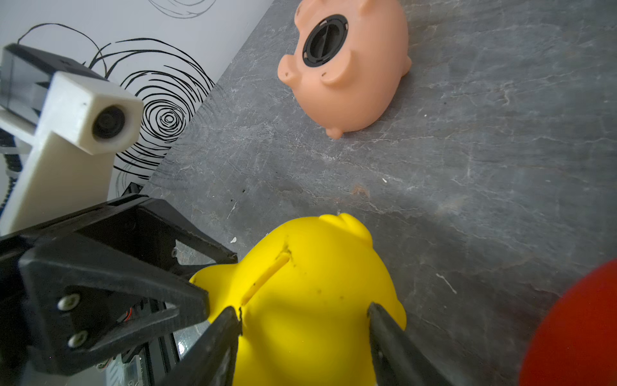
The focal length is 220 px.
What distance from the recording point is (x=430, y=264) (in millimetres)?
163

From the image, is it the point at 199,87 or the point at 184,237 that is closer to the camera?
the point at 184,237

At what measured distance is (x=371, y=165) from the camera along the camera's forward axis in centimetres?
22.1

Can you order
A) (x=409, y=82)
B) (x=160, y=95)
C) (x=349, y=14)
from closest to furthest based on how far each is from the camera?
(x=349, y=14) < (x=409, y=82) < (x=160, y=95)

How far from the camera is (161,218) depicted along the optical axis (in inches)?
5.92

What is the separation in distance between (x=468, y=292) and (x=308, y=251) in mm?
121

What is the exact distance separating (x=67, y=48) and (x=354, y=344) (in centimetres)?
65.3

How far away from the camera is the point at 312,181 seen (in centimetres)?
25.3

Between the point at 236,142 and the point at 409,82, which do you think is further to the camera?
the point at 236,142

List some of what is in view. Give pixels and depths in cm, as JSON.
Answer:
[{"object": "black plug", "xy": [325, 40], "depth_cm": 18.2}]

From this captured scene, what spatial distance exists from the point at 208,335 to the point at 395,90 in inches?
8.46

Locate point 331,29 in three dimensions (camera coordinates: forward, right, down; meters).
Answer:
(0.184, 0.026, -0.129)

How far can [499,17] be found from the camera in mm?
207

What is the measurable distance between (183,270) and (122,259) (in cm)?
6.4

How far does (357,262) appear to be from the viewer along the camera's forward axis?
0.357 ft

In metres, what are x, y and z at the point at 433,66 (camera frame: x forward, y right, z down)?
(0.226, 0.138, -0.122)

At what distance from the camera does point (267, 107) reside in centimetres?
36.5

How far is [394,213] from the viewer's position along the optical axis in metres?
0.191
